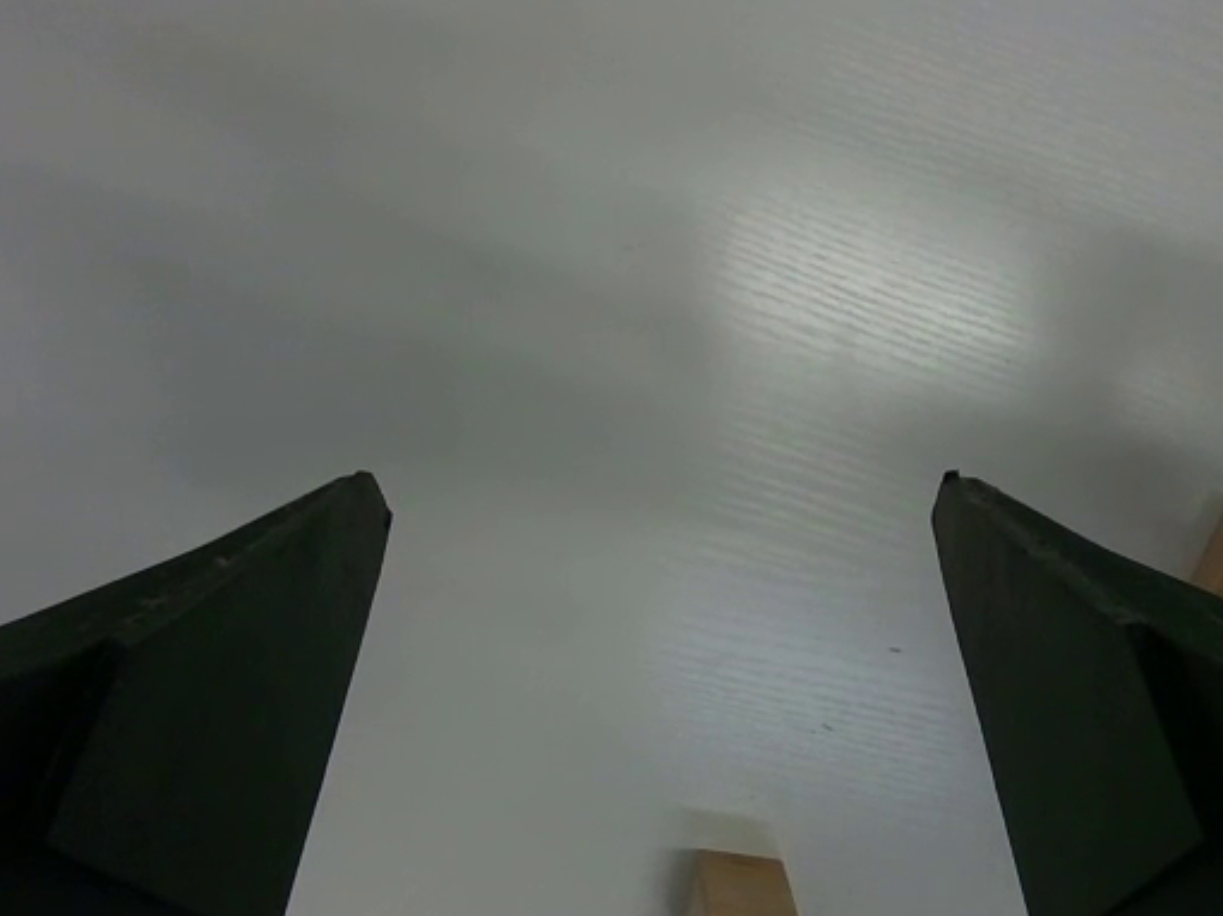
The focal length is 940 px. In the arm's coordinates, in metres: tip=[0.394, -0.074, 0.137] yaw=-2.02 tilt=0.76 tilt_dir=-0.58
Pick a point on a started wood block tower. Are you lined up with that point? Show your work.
Started wood block tower: pixel (744, 912)
Going straight down, the gripper lands at: (621, 390)
Gap right in the picture ≈ 0.033 m
Gap up in the picture ≈ -0.158 m
Picture right, in the arm's axes = (cos(yaw), sin(yaw)) = (cos(-2.02), sin(-2.02)) = (-0.434, -0.901)
Picture up, in the arm's axes = (-sin(yaw), cos(yaw)) = (0.901, -0.434)
Move = gap right × picture right + gap up × picture up = 0.033 × (-0.434, -0.901) + (-0.158) × (0.901, -0.434) = (-0.157, 0.039) m
New position = tip + move = (0.394, -0.074) + (-0.157, 0.039) = (0.237, -0.035) m
Length of the move = √((-0.157)² + 0.039²) = 0.162 m
Lined up (within 0.02 m)? 0.162 ≥ 0.02, so no
